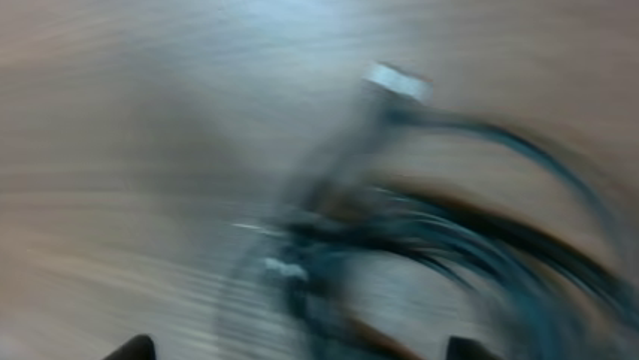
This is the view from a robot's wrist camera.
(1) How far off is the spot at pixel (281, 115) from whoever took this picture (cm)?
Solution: 20.5 cm
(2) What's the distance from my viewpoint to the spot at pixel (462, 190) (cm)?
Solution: 17.5 cm
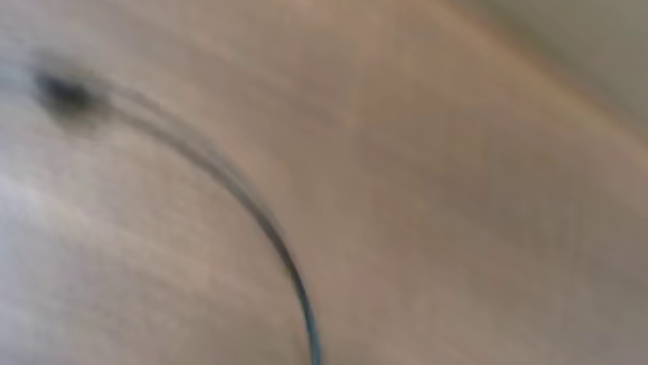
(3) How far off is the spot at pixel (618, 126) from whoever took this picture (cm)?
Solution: 38.2 cm
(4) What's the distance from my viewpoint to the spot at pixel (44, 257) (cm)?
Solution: 25.7 cm
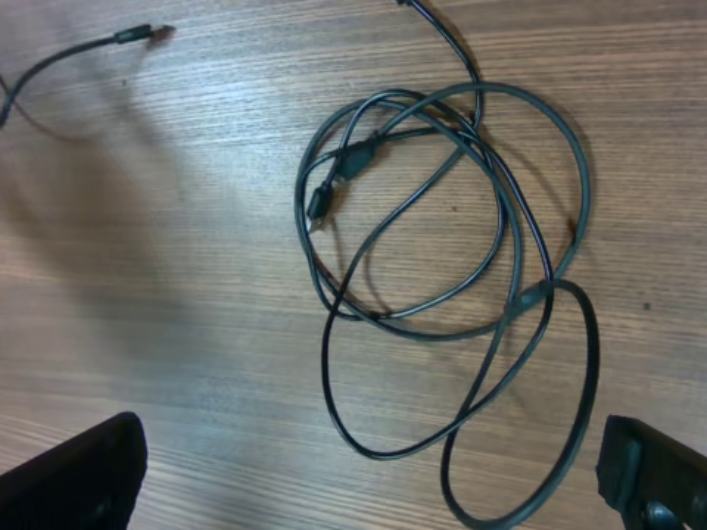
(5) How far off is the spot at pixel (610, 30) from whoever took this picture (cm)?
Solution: 21.3 cm
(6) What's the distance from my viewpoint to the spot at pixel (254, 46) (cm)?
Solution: 27.2 cm
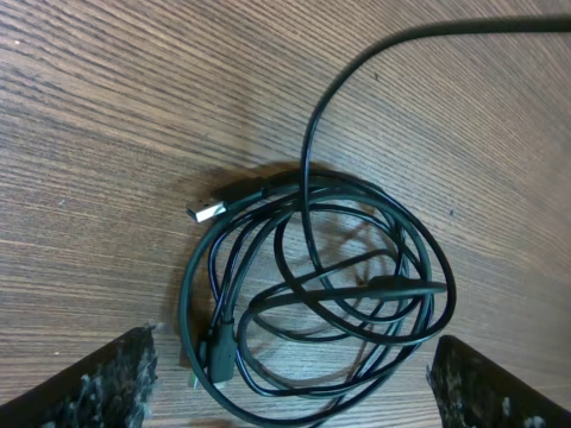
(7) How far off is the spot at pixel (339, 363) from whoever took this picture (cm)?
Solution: 23.9 cm
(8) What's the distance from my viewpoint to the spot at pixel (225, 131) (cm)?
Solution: 16.0 cm
